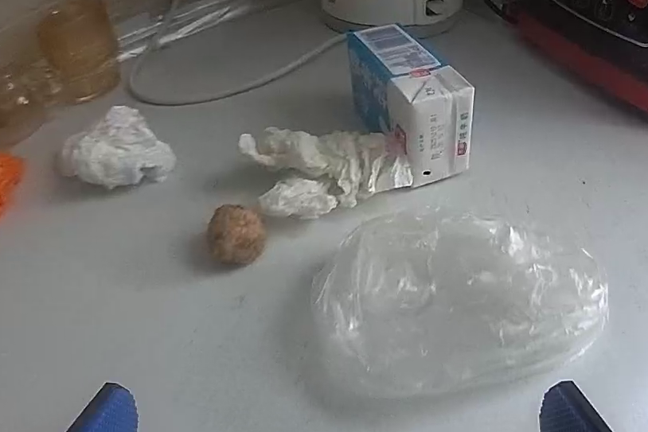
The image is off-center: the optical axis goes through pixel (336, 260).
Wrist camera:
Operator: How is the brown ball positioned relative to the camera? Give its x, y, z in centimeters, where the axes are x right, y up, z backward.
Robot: (-5.5, 0.9, -26.3)
